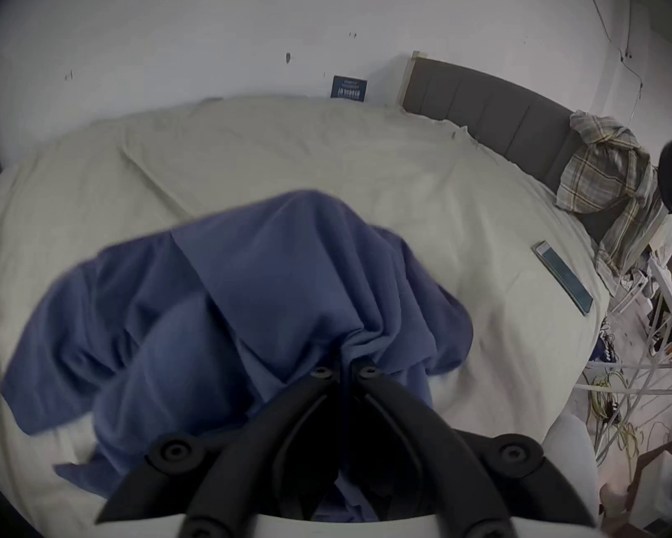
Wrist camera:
Prompt: Order the surface at <196, 165> and the surface at <207, 386> by distance to the camera: which is closest?
Response: the surface at <207, 386>

Prompt: Order the surface at <189, 374> and the surface at <518, 149> by distance to the camera: which is closest?
Response: the surface at <189, 374>

Prompt: Order the surface at <331, 207> and the surface at <435, 375> by distance to the camera: which is closest?
Response: the surface at <331, 207>

